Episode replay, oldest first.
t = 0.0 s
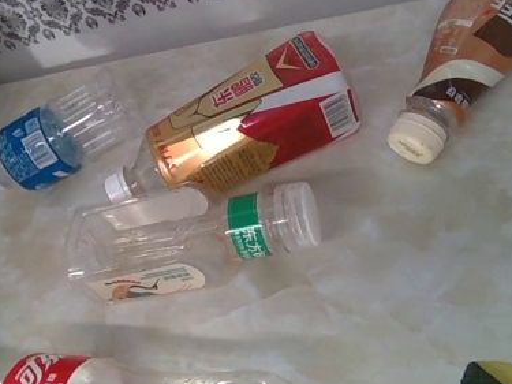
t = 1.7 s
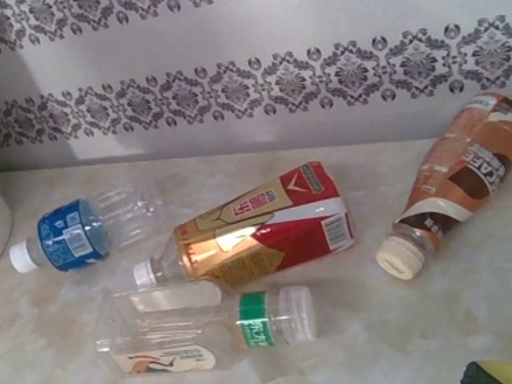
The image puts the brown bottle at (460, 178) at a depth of 41.8 centimeters.
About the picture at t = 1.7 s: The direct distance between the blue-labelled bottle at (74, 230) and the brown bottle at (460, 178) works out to 33.7 centimeters.
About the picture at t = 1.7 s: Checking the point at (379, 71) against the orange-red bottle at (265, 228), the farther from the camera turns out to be the point at (379, 71).
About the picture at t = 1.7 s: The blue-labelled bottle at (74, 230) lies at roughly 49.8 centimeters from the camera.
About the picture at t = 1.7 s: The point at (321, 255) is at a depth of 44.8 centimeters.
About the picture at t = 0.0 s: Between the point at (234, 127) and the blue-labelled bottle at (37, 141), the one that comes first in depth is the point at (234, 127).
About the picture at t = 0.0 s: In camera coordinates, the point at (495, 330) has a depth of 28.5 centimeters.
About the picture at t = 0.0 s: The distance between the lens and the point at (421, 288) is 30.9 centimeters.
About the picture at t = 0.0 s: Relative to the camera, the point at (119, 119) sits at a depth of 49.5 centimeters.
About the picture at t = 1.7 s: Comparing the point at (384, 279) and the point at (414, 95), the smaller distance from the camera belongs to the point at (384, 279).
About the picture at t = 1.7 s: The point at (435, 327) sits 39.0 centimeters from the camera.
